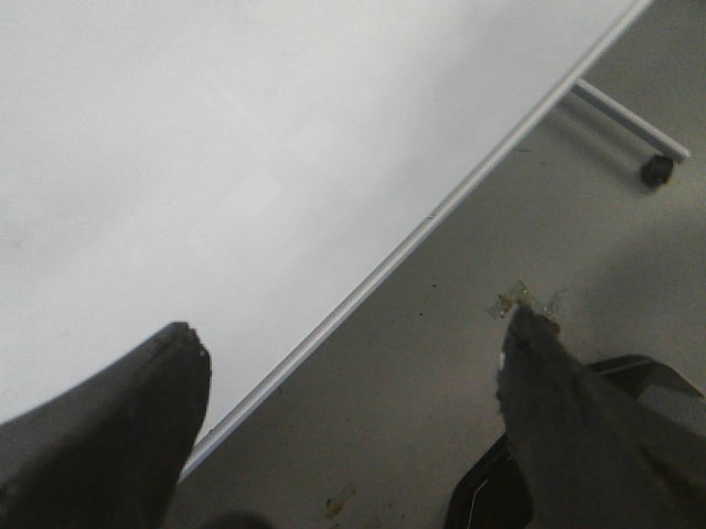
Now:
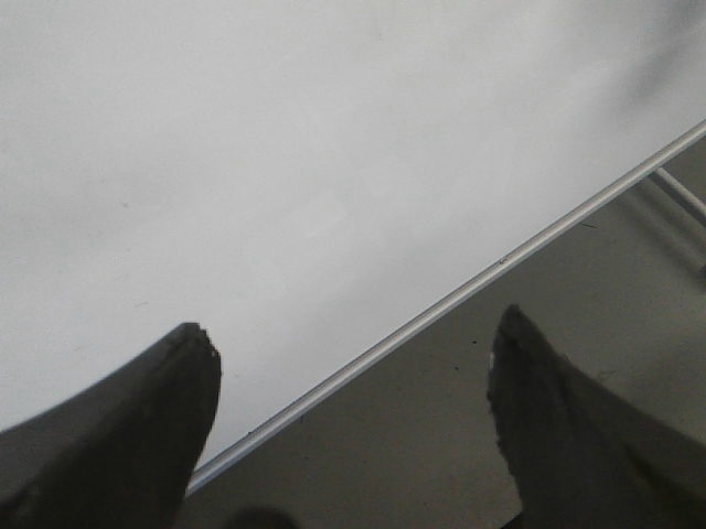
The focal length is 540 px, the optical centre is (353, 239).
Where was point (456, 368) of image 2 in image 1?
[419, 314]
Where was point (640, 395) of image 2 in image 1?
[594, 303]
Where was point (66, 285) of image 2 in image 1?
out of view
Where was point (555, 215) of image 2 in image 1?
[471, 160]
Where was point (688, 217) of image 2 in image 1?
[615, 124]
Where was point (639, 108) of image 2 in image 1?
[534, 37]
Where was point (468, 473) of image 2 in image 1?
[446, 410]
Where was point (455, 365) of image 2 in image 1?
[417, 311]
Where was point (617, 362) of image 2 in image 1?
[568, 276]
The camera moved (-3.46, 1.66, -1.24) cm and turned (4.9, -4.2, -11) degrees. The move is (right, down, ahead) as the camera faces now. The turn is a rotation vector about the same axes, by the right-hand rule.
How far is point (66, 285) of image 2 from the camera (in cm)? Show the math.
Match in image 1: out of view, so can't triangulate
Depth by eye ≈ 32.8 cm
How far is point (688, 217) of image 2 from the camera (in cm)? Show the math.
Match in image 1: (615, 124)
Lens distortion: small
Corrected for the turn = (615, 124) rotated by (-4.9, 4.2, 11) degrees = (676, 225)
Disparity in x = 676 - 688 = -12 px
Pixels from centre = 676 - 353 = 323 px
Depth = (focal length × move right - pixels from centre × move ahead) / disparity = (540 × (-3.46) - 323 × (-1.24)) / (-12) = (-1868.4 - (-400.52)) / (-12) = -1467.88 / (-12) = 122.3 cm
